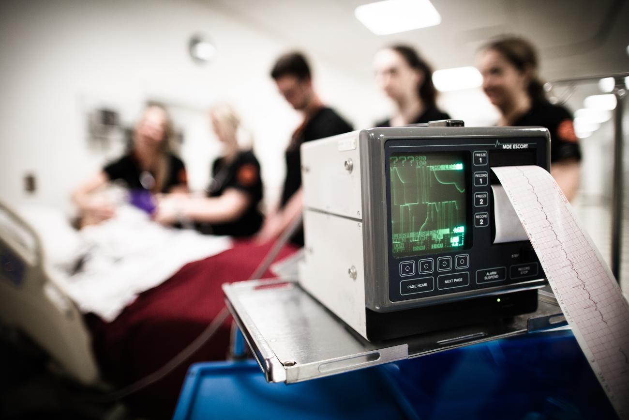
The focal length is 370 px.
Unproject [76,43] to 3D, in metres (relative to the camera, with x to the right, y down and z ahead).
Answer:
(-1.52, -1.07, 2.39)

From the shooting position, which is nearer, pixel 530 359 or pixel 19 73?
pixel 530 359

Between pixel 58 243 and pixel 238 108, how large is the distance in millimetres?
2323

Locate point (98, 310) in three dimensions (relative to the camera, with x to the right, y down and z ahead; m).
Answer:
(-0.80, 0.37, 1.38)

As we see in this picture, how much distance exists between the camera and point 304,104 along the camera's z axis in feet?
5.75

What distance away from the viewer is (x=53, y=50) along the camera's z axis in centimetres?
229

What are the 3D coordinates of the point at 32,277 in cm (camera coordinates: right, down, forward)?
(-102, 24, 135)

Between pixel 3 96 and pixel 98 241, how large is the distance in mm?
1112

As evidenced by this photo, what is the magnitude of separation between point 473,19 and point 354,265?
0.65 meters

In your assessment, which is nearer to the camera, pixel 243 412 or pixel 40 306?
pixel 243 412

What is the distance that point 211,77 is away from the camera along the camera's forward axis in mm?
3422

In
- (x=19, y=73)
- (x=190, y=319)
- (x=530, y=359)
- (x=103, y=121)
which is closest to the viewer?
(x=530, y=359)

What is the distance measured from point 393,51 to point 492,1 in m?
0.39

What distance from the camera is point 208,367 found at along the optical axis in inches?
32.7

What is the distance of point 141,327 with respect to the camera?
128 centimetres

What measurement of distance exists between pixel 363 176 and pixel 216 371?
0.59 metres

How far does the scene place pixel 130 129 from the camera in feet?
9.07

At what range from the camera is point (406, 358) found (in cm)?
53

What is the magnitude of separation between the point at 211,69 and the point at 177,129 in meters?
0.68

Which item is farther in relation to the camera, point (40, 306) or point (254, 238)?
point (254, 238)

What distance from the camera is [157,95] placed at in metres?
2.96

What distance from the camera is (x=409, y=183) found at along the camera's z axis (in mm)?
540

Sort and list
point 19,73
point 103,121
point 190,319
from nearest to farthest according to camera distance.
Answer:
1. point 190,319
2. point 19,73
3. point 103,121
